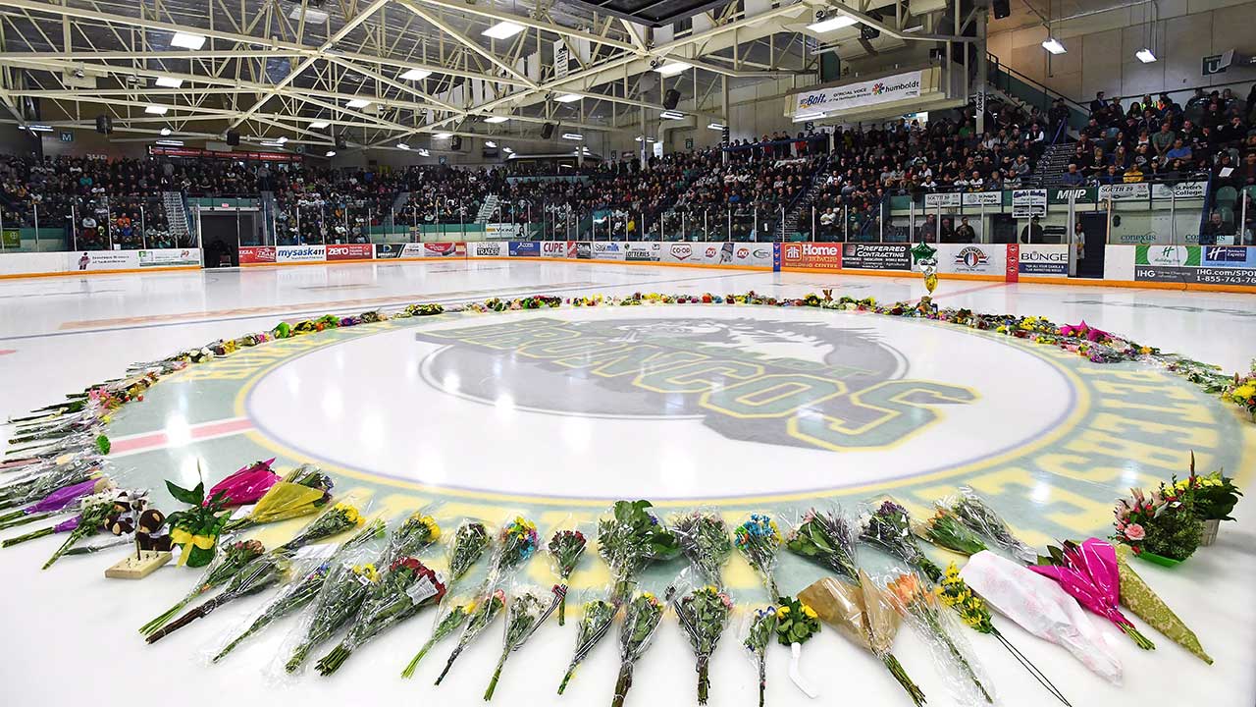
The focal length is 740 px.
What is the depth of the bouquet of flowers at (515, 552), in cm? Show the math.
Edges: (491, 569), (538, 534)
Actual span ≈ 30.0 cm
Span in pixels = √((538 - 491)² + (569 - 534)²) = 59 px
Distance = focal length · actual span / span in pixels = 740 · 30.0 / 59 = 376.3 cm
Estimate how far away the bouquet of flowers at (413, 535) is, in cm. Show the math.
Edges: (380, 562), (438, 525)
Actual span ≈ 36.9 cm
Span in pixels = √((438 - 380)² + (562 - 525)²) = 69 px
Distance = focal length · actual span / span in pixels = 740 · 36.9 / 69 = 395.7 cm
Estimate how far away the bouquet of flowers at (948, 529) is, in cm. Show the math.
Edges: (937, 508), (984, 550)
Actual span ≈ 33.2 cm
Span in pixels = √((984 - 937)² + (550 - 508)²) = 63 px
Distance = focal length · actual span / span in pixels = 740 · 33.2 / 63 = 390.0 cm
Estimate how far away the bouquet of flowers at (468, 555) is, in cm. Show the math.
Edges: (485, 526), (447, 582)
Actual span ≈ 35.1 cm
Span in pixels = √((485 - 447)² + (582 - 526)²) = 68 px
Distance = focal length · actual span / span in pixels = 740 · 35.1 / 68 = 382.0 cm
